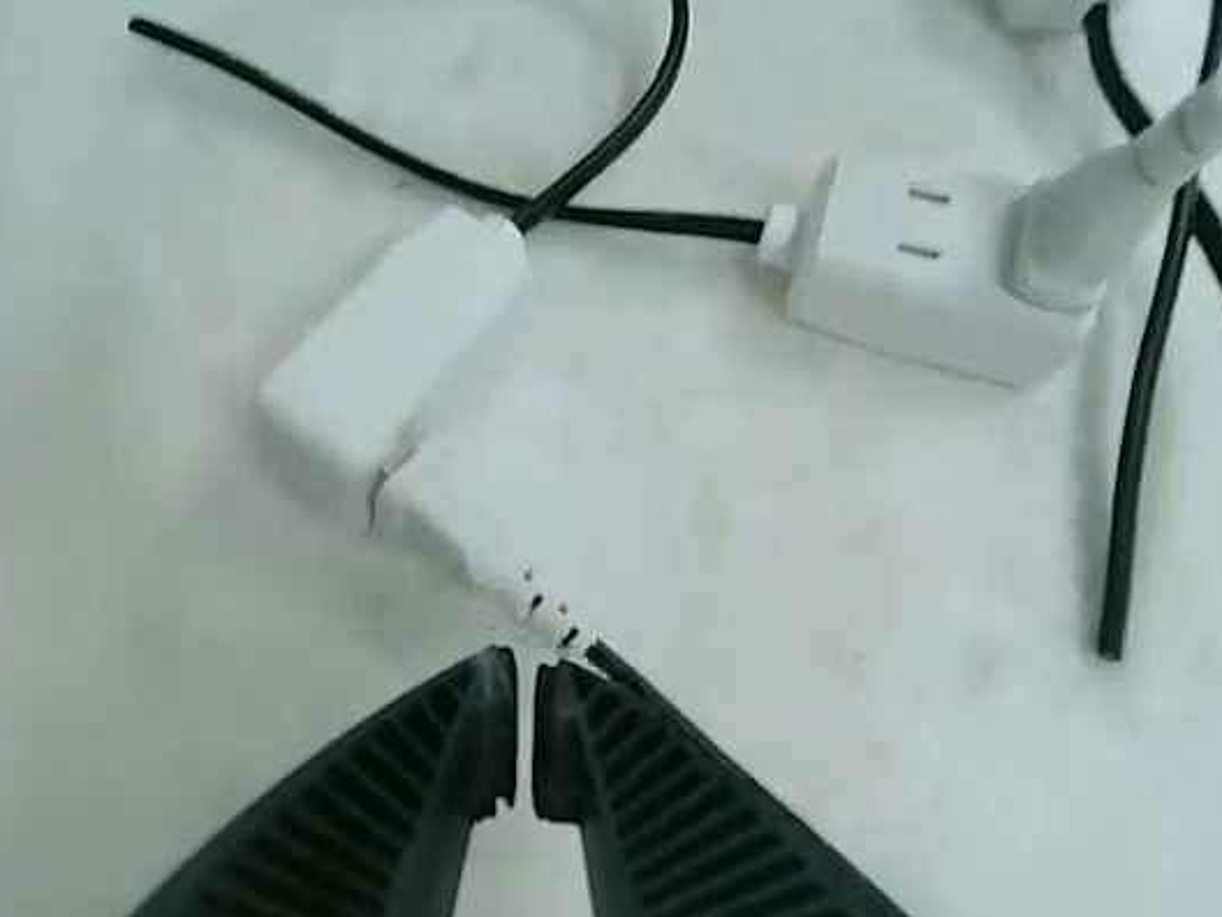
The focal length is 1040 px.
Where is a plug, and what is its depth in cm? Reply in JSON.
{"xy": [896, 253], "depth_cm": 17.8}
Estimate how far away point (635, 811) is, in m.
0.106
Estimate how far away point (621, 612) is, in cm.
17.3
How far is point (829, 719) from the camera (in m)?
0.168
